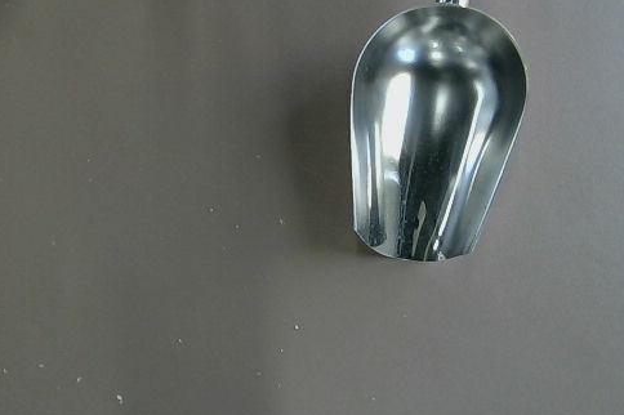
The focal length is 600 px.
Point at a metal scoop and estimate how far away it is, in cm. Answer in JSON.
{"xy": [437, 98], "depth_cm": 34.4}
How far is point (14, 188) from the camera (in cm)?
36.7
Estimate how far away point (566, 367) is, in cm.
34.7
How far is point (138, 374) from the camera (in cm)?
35.3
